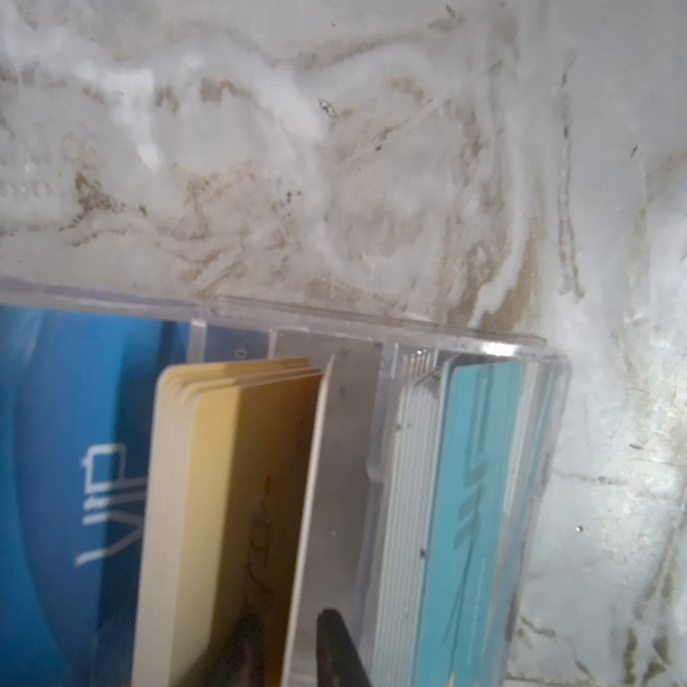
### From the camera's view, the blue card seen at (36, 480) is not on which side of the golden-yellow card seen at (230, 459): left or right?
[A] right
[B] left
A

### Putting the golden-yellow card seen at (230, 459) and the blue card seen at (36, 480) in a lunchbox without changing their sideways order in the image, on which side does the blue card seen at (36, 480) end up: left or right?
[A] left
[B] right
A

